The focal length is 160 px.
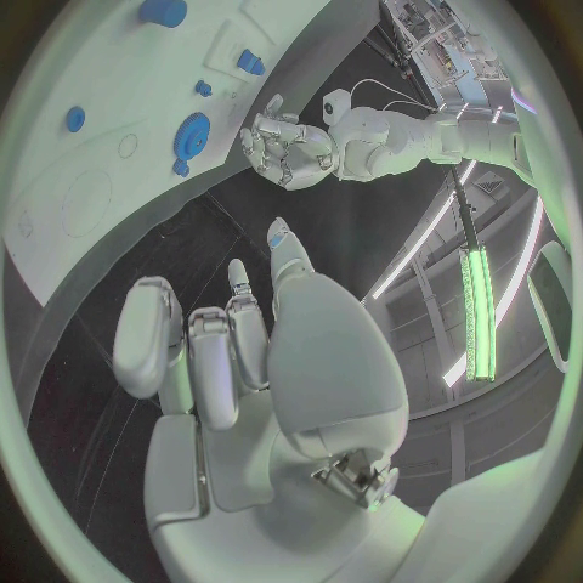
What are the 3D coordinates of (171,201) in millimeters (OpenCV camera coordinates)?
(-209, -134, 246)

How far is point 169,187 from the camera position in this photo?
21.3cm

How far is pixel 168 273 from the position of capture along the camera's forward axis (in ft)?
1.970

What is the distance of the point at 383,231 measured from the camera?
0.870 m

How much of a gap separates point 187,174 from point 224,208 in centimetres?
66.7

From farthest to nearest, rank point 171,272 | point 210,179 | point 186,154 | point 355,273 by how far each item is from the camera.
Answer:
point 355,273 → point 171,272 → point 210,179 → point 186,154

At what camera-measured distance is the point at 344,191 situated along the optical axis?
763 millimetres

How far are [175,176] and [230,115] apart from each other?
129 mm

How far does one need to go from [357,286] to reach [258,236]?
0.718m

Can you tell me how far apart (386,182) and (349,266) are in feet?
1.535

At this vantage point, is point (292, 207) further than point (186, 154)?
Yes

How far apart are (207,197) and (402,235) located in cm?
116.2

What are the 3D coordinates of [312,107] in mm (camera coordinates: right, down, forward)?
(112, -598, 507)

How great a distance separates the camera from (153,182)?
17.1 centimetres

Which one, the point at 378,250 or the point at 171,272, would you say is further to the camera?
the point at 378,250

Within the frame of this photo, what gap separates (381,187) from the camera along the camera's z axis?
0.734m

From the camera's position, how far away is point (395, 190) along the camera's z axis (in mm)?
732

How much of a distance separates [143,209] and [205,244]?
60.5 centimetres

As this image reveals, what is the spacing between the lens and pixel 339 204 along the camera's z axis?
803 millimetres

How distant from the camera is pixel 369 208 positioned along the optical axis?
80.0 cm

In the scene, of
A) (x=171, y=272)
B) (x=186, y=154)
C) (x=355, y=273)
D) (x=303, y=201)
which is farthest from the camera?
(x=355, y=273)

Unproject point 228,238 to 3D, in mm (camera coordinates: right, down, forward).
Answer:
(-308, -231, 857)
